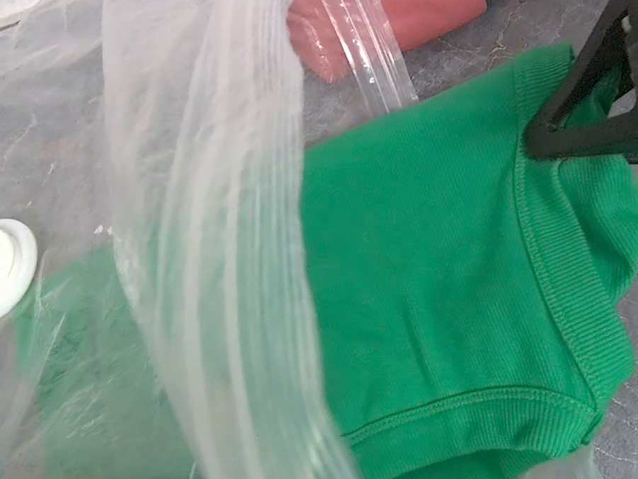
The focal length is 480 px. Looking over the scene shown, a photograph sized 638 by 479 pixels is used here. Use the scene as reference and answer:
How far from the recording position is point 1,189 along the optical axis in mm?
288

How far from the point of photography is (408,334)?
0.576 feet

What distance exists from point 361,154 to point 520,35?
0.757 feet

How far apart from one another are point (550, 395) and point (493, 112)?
0.381 feet

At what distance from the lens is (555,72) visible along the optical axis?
215 mm

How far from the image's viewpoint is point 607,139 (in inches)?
7.13

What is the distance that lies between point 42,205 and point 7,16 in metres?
0.21

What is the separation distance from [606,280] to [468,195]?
0.06 m

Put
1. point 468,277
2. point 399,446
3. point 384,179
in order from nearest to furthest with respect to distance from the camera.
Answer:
point 399,446 < point 468,277 < point 384,179

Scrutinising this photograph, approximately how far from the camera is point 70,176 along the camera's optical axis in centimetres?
29.4

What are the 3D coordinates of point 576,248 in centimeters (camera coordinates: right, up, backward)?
(9.9, -0.4, -18.7)

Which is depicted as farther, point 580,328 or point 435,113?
point 435,113

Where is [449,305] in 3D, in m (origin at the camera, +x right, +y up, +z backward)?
(0.049, -0.023, -0.181)

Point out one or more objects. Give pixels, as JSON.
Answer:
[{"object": "ribbed zip-seal strip", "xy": [235, 256]}]

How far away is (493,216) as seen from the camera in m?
0.20

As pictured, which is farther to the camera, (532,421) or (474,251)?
(474,251)

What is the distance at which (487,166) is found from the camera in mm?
207

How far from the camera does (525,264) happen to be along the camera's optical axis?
0.606 ft
